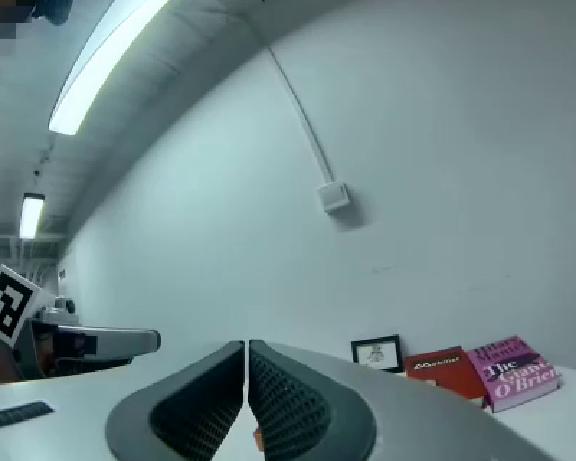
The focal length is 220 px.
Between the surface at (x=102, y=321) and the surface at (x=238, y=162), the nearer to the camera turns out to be the surface at (x=238, y=162).
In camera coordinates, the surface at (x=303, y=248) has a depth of 31.0 inches.
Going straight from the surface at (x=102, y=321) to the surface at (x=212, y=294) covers 62.4 inches.
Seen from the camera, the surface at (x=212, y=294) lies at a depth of 37.3 inches.
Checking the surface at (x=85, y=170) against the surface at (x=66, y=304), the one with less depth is the surface at (x=66, y=304).
